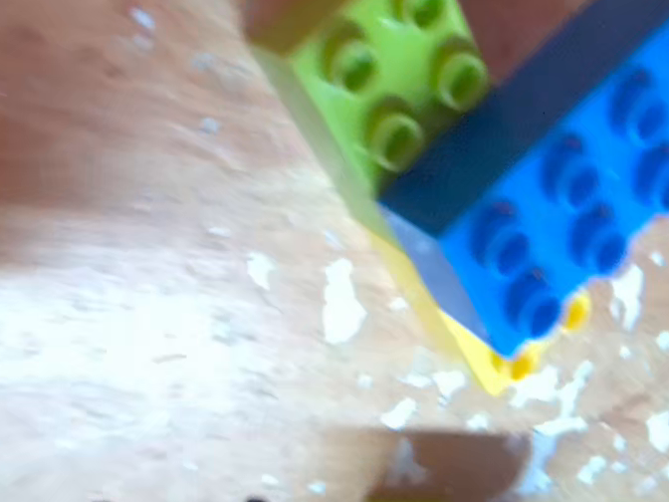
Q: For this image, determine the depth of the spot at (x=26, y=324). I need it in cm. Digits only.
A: 12.3
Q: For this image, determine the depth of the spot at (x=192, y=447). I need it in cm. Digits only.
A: 15.6
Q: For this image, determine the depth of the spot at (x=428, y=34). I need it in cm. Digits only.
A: 11.9
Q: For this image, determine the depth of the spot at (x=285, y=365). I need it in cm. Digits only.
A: 16.2
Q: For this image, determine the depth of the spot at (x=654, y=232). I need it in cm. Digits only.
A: 21.4
